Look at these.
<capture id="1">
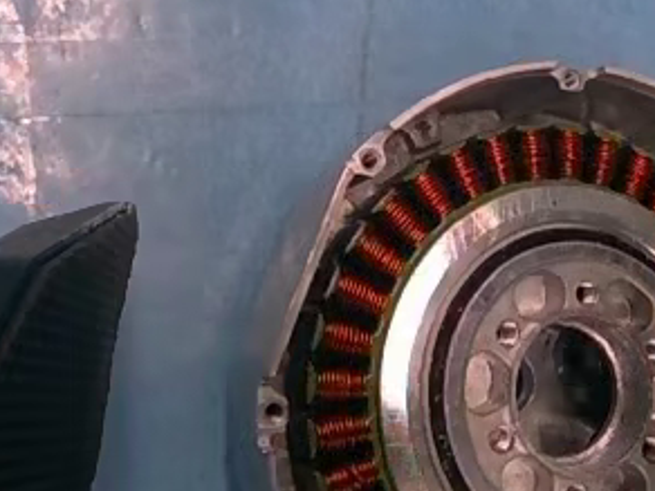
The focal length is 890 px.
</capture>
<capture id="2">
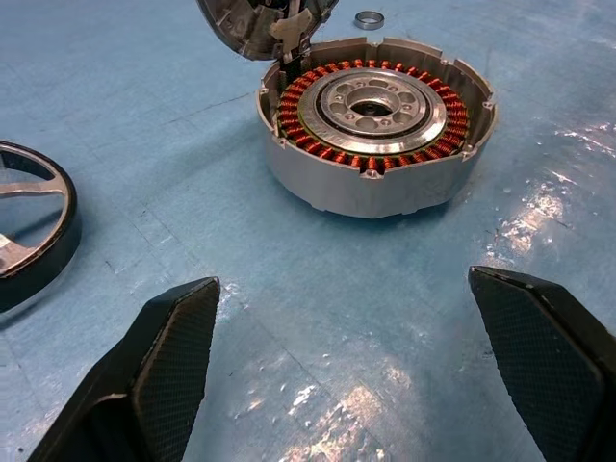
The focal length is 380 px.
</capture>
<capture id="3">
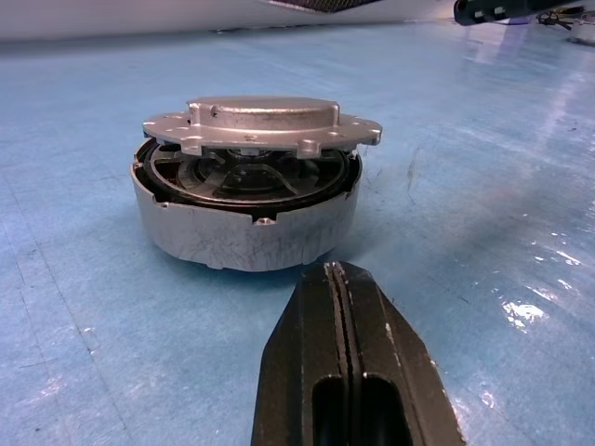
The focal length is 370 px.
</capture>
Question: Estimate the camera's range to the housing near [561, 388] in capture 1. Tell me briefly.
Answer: 13.2 cm from the camera.

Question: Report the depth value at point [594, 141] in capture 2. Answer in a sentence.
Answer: I'd say 19.7 cm.

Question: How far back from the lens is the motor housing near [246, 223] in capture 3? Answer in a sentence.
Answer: Its depth is about 12.2 cm.

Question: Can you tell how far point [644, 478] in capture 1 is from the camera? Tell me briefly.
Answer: 12.8 cm from the camera.

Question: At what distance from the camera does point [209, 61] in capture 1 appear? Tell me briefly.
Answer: Approximately 14.8 cm.

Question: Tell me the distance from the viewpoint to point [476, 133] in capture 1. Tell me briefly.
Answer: Approximately 13.3 cm.

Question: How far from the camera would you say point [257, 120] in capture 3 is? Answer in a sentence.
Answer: The depth is 11.4 cm.

